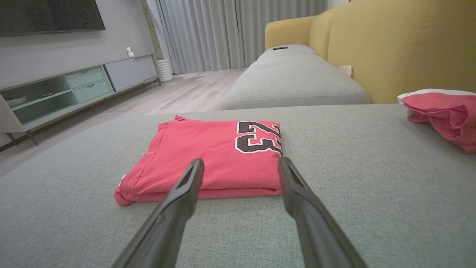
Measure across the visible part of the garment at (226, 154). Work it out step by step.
True span ~ 19.6 cm
Opposite edges: (138, 161), (282, 151)
Span in the image = sqrt((282 - 138)**2 + (161 - 151)**2) = 144 px
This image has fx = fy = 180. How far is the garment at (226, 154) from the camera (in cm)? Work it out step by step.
Depth = focal length * true span / span in the image = 180 * 19.6 / 144 = 24.5 cm
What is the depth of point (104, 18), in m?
2.406
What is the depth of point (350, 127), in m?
0.309
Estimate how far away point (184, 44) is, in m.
3.716
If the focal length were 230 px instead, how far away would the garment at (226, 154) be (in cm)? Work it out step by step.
Depth = focal length * true span / span in the image = 230 * 19.6 / 144 = 31.3 cm
